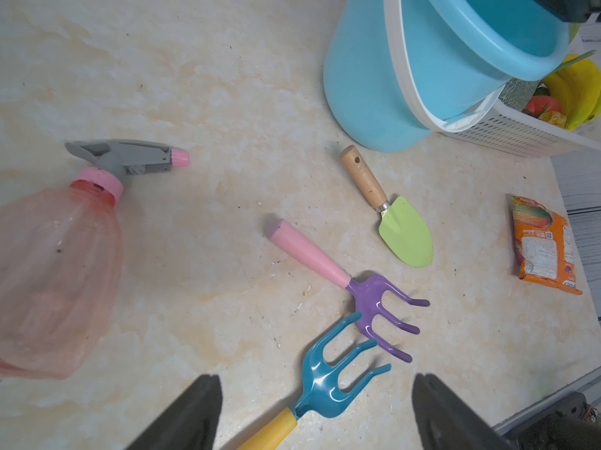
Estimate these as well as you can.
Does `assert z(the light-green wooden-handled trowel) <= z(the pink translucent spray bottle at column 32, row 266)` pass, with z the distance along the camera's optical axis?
no

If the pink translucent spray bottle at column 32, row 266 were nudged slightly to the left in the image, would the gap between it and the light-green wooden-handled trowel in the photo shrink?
no

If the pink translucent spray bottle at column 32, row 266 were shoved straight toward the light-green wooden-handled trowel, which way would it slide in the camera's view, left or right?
right

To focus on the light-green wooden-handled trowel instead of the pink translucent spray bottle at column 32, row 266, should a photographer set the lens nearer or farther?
farther

